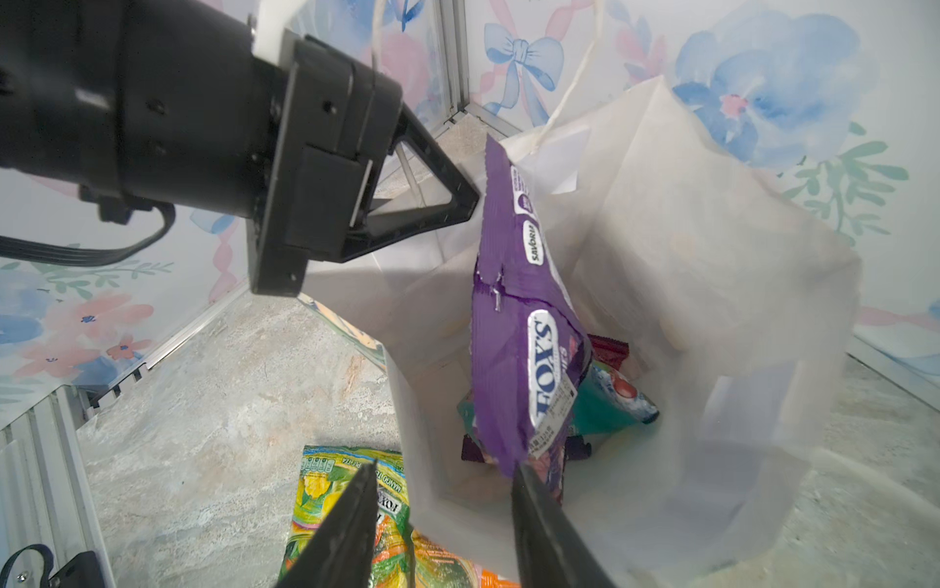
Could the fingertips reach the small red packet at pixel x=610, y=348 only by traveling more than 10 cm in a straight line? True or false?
true
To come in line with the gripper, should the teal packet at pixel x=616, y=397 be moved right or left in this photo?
left
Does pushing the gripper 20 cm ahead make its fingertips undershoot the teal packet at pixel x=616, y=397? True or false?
false
